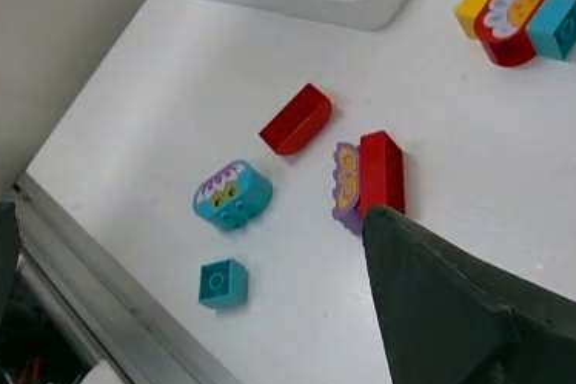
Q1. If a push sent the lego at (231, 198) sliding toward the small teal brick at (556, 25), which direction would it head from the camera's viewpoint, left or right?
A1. right

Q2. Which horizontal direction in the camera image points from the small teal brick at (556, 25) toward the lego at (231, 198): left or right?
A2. left

